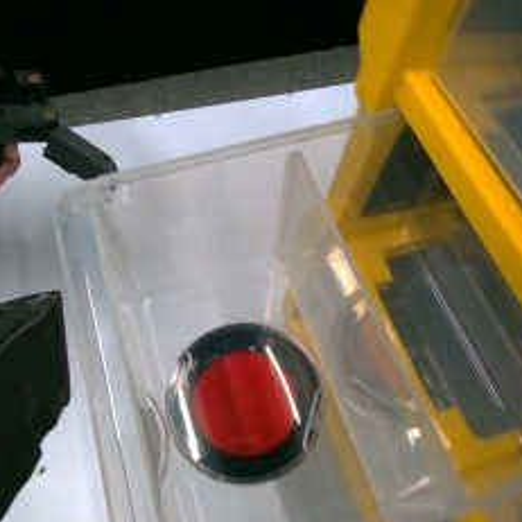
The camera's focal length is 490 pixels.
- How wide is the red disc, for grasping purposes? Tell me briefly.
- Roughly 1.5 in.
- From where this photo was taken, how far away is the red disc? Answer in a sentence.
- Its depth is about 7.4 in.
